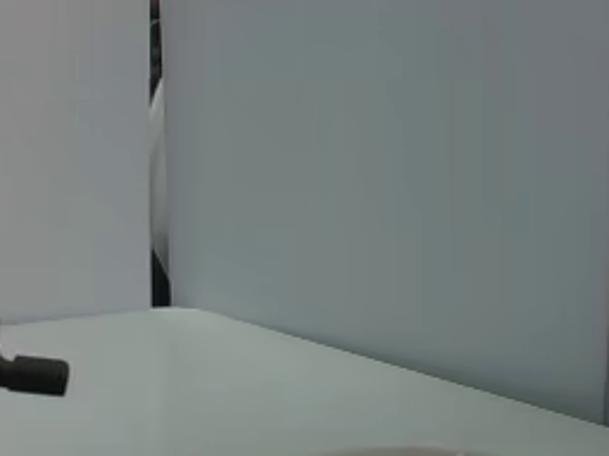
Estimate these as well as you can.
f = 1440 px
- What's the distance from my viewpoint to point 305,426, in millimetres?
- Roughly 721 millimetres.
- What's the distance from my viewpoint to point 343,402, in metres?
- It's roughly 0.766 metres from the lens.
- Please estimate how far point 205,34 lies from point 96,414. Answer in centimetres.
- ~32.6 centimetres
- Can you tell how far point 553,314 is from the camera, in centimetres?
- The camera is 75.4 centimetres from point 553,314.
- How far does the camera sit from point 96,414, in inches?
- It's about 29.0 inches away.
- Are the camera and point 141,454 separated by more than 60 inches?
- nope
